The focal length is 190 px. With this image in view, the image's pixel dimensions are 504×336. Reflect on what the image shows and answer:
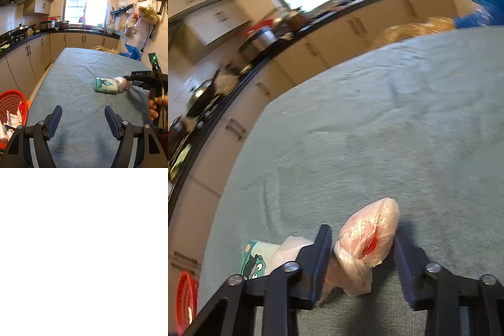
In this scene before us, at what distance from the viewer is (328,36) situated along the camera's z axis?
1.17m

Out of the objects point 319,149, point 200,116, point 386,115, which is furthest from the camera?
point 200,116

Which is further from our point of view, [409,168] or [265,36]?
[265,36]

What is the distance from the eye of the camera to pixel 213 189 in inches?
32.99

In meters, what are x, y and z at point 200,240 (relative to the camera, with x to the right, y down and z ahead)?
(-0.662, 0.322, 0.702)

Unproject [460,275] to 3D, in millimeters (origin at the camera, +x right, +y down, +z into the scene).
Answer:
(76, 66, 87)

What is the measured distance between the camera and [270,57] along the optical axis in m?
1.33

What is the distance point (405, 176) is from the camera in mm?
151

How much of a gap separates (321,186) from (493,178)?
0.524 feet

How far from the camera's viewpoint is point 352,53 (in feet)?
4.11

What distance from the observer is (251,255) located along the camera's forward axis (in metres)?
0.16

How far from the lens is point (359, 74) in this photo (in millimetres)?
303

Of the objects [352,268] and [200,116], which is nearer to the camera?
[352,268]

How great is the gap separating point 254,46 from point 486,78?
5.400 feet

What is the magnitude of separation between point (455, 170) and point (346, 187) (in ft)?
0.32

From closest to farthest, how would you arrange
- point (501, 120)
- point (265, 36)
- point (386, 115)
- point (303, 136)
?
point (501, 120), point (386, 115), point (303, 136), point (265, 36)

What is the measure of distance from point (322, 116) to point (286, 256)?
0.685 ft

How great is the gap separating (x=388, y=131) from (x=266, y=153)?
0.692 feet

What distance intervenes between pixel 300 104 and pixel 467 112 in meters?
0.29

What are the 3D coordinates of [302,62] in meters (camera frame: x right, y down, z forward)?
(-0.287, -0.852, 1.372)

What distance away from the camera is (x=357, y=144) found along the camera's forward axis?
0.20 m

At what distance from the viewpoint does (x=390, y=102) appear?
216 mm

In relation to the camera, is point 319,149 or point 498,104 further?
point 319,149
